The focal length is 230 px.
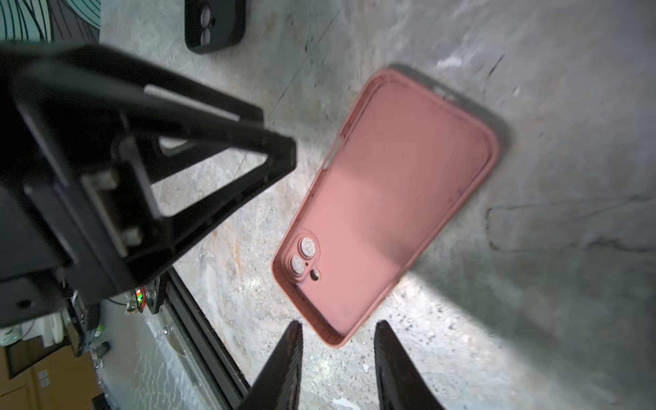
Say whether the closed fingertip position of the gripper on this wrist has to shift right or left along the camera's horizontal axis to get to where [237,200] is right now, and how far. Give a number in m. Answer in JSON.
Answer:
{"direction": "left", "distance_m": 0.044}

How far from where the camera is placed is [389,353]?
0.234 ft

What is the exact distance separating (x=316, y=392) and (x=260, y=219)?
0.429 ft

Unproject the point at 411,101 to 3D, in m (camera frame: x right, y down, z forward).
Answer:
(0.039, -0.049, 0.121)

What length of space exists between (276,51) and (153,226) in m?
0.145

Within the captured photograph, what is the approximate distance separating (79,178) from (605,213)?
171 millimetres

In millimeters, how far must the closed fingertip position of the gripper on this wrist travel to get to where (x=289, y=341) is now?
22

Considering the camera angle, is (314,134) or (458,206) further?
(314,134)

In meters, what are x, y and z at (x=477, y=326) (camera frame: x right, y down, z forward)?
(0.067, 0.056, 0.111)

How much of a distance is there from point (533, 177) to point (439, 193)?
3.7 cm

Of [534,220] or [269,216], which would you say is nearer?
[534,220]

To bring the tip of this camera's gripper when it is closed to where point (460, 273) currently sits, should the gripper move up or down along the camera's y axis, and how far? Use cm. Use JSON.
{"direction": "up", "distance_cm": 1.8}

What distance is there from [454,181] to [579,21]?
0.069 meters

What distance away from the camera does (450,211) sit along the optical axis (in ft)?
0.374

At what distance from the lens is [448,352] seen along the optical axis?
0.391 ft

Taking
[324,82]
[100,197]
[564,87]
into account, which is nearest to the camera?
[100,197]

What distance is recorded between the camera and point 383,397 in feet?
0.199

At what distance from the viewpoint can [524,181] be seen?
98 mm

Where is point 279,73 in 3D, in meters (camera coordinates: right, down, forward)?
(-0.043, -0.090, 0.172)

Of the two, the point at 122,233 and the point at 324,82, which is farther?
the point at 324,82

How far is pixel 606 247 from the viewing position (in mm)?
86

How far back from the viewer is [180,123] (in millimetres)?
74

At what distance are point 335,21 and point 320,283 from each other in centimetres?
16.0

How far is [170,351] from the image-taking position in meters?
0.309

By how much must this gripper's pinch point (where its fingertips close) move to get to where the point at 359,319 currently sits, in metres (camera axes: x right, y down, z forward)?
(0.015, 0.020, 0.053)

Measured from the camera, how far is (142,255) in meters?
0.081

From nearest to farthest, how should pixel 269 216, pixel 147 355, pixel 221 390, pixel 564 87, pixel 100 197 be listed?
pixel 100 197, pixel 564 87, pixel 269 216, pixel 221 390, pixel 147 355
